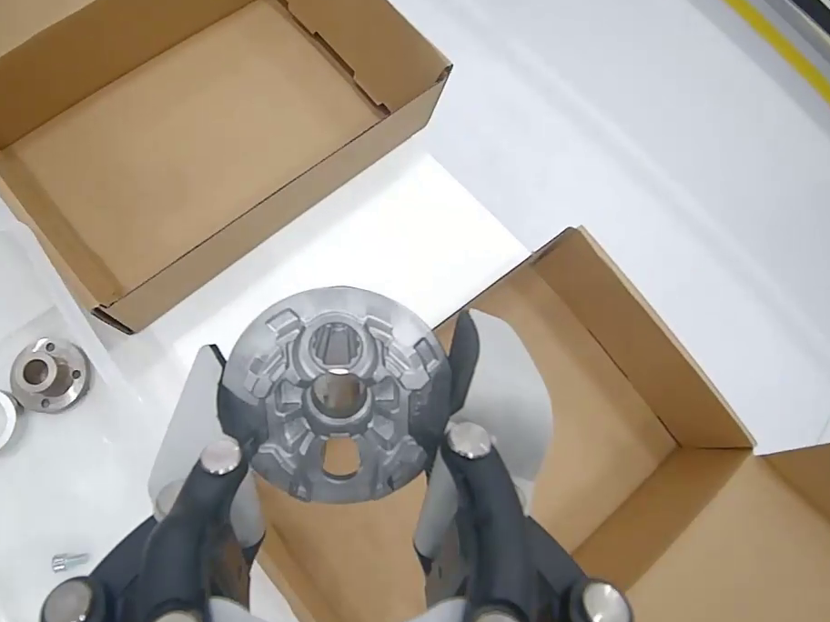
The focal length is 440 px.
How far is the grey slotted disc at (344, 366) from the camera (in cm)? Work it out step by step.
Actual size: about 5.5 cm
Edges: (296, 497), (372, 293)
Size in pixels = sqrt((372 - 296)^2 + (497 - 293)^2) = 218 px
Depth = focal length * actual size / size in pixels = 440 * 5.5 / 218 = 11.1 cm
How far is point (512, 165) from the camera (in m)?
1.11
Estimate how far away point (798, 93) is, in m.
1.30
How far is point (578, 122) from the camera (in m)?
1.16
